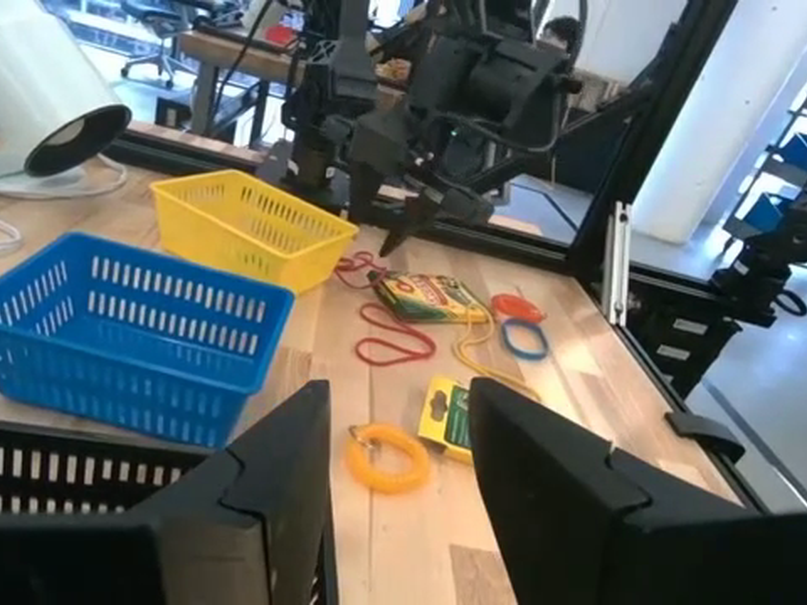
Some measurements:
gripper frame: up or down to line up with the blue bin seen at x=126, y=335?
down
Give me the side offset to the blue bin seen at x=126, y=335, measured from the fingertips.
16.5 centimeters to the left
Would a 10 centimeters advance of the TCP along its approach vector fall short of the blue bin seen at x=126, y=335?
yes
